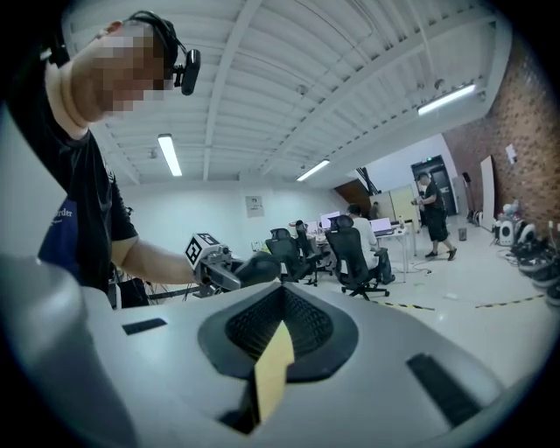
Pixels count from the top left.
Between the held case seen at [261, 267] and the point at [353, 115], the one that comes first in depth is the held case seen at [261, 267].
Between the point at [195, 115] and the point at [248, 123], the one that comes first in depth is the point at [195, 115].
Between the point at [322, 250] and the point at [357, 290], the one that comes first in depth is the point at [357, 290].
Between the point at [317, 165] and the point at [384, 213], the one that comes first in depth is the point at [317, 165].
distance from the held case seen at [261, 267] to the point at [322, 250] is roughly two hundred fifty-three centimetres
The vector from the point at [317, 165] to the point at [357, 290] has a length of two hundred seventy-five centimetres.
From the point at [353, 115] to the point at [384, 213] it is four hundred eighteen centimetres.
